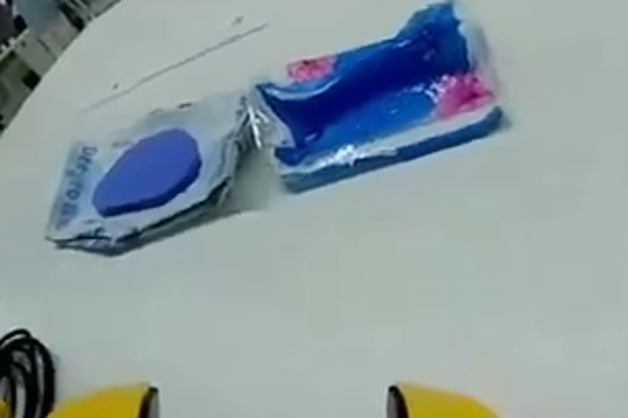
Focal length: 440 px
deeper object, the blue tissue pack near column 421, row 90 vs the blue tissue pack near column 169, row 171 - The blue tissue pack near column 169, row 171
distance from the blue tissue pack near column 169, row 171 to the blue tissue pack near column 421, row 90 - 18.0 cm
